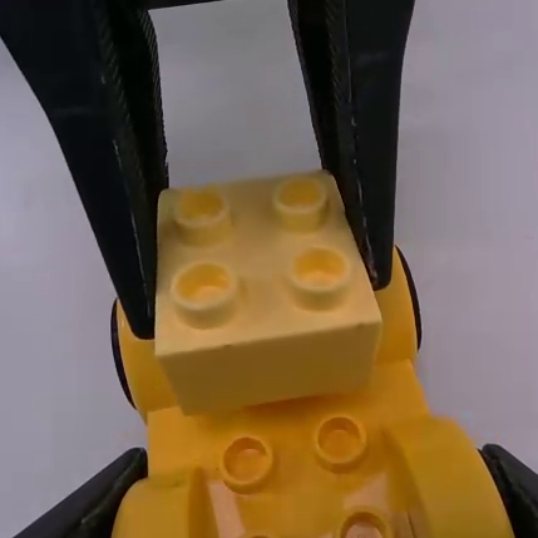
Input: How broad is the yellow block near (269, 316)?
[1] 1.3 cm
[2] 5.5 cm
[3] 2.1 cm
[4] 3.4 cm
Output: 4
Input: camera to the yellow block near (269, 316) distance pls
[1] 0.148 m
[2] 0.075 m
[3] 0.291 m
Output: 2
